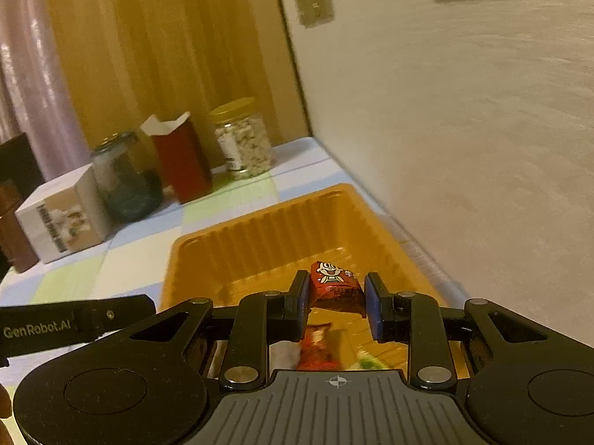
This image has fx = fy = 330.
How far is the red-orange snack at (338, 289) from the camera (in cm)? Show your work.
Physical size ≈ 1.8 cm
Endpoints: (334, 310), (343, 269)
Size in the image = √((343 - 334)² + (310 - 269)²) = 42 px
Depth = focal length × physical size / size in the image = 330 × 1.8 / 42 = 14.1 cm
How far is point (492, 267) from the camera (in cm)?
23.0
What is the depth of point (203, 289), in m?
0.331
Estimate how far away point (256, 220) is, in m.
0.355
